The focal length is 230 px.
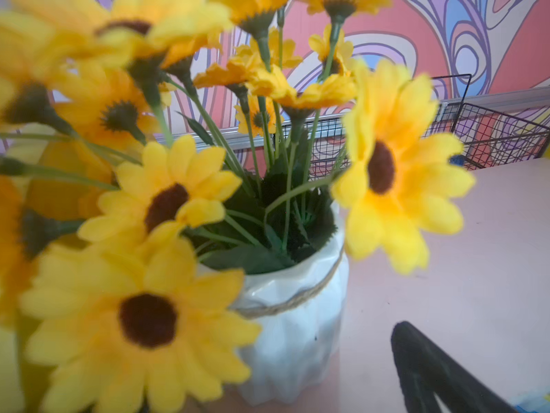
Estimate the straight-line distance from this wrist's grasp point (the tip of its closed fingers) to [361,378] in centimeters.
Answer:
6.8

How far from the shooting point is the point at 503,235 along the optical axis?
0.668 ft

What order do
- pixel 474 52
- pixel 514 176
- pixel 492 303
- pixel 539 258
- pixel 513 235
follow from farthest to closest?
pixel 474 52
pixel 514 176
pixel 513 235
pixel 539 258
pixel 492 303

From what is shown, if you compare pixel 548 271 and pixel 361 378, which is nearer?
pixel 361 378

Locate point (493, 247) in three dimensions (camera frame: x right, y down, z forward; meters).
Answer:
(0.185, 0.033, 0.194)

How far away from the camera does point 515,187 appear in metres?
0.265

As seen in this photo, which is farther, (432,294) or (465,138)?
(465,138)

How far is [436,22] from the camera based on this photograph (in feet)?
1.305

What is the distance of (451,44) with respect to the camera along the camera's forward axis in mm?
422

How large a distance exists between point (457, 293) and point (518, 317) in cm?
3.2

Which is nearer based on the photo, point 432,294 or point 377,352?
point 377,352

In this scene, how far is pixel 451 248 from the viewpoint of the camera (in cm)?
19.6

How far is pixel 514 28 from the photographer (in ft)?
1.403

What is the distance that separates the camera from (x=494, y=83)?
1.540 ft

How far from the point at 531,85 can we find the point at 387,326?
65.1 centimetres

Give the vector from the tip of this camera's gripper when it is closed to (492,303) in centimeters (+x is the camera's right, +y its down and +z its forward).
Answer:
(14.6, 1.2, 5.9)

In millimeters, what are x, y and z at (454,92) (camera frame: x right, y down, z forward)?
(366, -218, 464)

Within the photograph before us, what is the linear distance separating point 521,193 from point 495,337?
0.204 m

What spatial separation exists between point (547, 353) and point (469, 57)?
0.517 meters

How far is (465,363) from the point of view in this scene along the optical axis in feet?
0.421

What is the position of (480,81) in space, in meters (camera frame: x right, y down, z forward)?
(0.421, -0.241, 0.464)

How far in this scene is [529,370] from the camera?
123 mm

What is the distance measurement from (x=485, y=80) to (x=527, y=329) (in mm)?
529

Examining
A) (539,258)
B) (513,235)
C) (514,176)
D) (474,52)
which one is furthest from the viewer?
(474,52)

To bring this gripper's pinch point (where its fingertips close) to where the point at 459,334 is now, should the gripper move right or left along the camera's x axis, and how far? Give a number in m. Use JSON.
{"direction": "right", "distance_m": 0.112}

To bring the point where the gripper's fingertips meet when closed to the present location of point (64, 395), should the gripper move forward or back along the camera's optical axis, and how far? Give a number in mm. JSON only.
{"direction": "back", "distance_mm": 42}
